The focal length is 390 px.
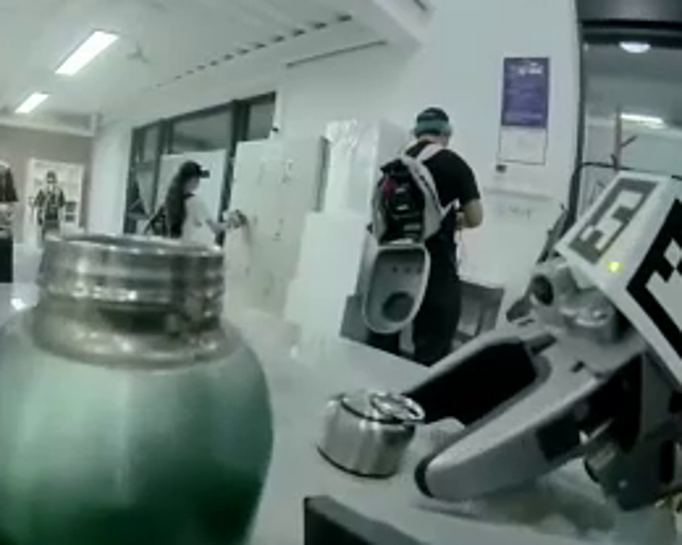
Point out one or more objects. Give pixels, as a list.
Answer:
- travel cup [116, 496]
- purple sign [528, 98]

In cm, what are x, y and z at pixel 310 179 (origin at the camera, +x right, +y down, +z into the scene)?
(-20.2, -69.5, 307.4)

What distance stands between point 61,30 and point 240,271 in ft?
8.924

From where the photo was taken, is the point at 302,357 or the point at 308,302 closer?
the point at 302,357

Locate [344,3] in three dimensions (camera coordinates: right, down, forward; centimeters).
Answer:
(16.0, -173.5, 252.8)

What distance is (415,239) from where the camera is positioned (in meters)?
2.226

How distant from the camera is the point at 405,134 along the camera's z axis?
10.030 feet

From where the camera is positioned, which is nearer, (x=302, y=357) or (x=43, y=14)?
(x=302, y=357)

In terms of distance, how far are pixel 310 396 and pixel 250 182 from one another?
332.7cm

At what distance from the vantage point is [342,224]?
113.32 inches

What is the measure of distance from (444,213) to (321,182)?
1.177m

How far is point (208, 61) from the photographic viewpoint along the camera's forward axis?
4.111 metres

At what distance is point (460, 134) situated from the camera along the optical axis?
2.917m

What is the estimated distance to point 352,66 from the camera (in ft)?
11.109

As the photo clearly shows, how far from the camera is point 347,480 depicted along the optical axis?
0.680 feet

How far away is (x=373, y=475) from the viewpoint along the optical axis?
22.1cm

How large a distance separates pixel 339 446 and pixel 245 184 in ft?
11.331
